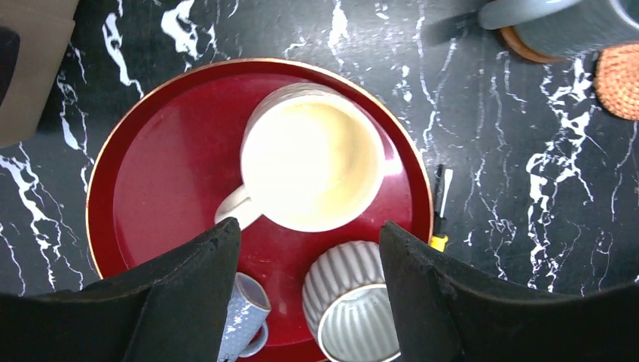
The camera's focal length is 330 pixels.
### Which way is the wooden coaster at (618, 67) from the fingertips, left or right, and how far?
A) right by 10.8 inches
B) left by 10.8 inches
A

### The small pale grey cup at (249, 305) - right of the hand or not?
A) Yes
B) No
B

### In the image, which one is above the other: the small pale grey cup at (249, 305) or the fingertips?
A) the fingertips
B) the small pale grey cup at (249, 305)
A

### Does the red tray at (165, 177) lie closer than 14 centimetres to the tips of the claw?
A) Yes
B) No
B

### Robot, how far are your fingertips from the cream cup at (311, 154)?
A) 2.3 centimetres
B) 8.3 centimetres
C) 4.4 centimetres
B

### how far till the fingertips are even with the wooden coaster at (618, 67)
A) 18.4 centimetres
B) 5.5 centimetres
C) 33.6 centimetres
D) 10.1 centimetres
A

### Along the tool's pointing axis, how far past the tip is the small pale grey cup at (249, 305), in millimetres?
16 millimetres

